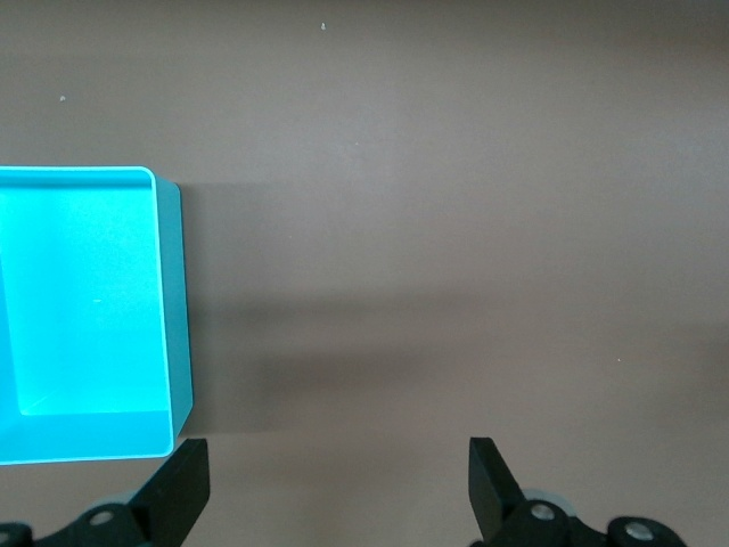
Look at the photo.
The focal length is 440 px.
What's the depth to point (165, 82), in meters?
0.53 m
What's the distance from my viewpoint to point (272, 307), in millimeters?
584 mm
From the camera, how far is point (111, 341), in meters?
0.57 m
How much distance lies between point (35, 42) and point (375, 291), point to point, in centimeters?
50 cm
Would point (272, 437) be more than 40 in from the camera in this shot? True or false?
false
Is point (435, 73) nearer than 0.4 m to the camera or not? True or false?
false
